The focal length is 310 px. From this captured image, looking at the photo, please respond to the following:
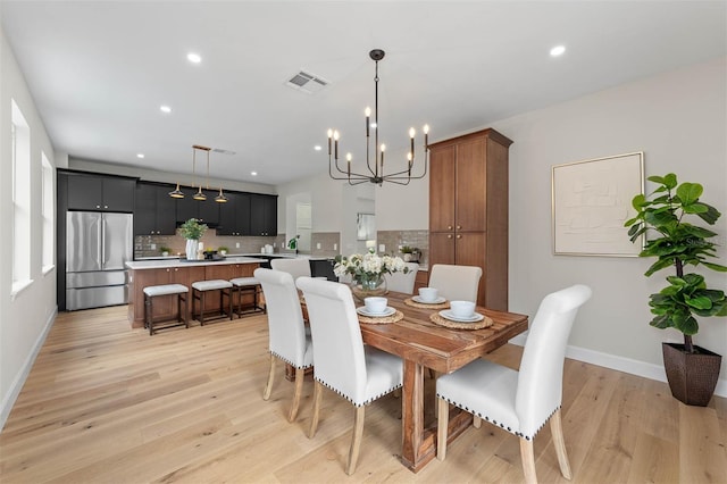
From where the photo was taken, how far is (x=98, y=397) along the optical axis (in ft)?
8.03

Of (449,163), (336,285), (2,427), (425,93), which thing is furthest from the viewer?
(449,163)

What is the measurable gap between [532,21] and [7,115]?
3.76 metres

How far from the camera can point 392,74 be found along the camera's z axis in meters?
2.75

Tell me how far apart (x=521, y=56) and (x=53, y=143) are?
6418 millimetres

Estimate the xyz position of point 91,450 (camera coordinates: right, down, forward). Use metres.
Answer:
(-1.60, 1.22, 1.83)

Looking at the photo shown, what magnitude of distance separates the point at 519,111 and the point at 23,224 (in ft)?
17.1

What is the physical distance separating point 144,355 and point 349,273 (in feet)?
8.55

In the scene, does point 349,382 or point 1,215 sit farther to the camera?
point 1,215

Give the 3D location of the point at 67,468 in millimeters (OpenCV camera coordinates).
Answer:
(-1601, 1226, 1688)

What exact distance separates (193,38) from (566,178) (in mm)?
3604

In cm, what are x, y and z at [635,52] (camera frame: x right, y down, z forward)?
(213, -148, 244)

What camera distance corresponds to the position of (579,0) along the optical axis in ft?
6.26

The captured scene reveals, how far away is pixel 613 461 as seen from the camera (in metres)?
1.75

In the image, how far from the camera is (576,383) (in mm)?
2713

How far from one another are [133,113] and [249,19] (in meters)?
2.42

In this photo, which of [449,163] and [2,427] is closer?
[2,427]

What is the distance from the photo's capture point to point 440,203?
12.5ft

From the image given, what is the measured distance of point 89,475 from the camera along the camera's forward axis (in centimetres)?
164

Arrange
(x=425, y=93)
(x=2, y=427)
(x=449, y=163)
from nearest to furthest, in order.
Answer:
(x=2, y=427) < (x=425, y=93) < (x=449, y=163)

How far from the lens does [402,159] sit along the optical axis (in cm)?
496

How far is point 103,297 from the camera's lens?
5355 millimetres

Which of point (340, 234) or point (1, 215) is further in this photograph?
point (340, 234)
